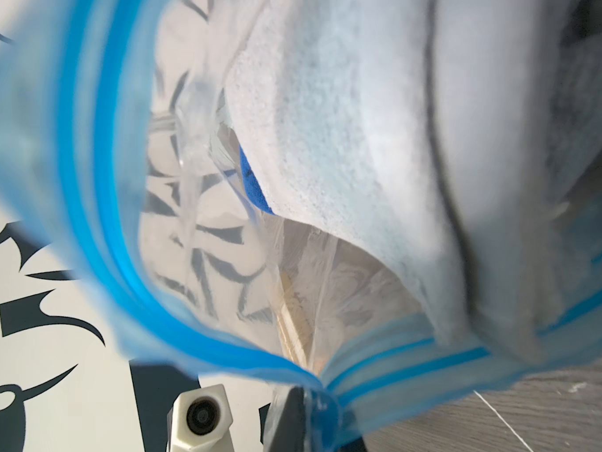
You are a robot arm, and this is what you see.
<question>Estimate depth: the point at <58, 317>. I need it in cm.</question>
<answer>56.3 cm</answer>
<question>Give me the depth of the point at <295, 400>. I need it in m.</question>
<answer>0.093 m</answer>
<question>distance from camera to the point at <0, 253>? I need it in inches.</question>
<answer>22.8 in</answer>
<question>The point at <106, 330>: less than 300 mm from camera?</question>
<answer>No</answer>
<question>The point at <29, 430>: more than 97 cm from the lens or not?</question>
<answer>No</answer>
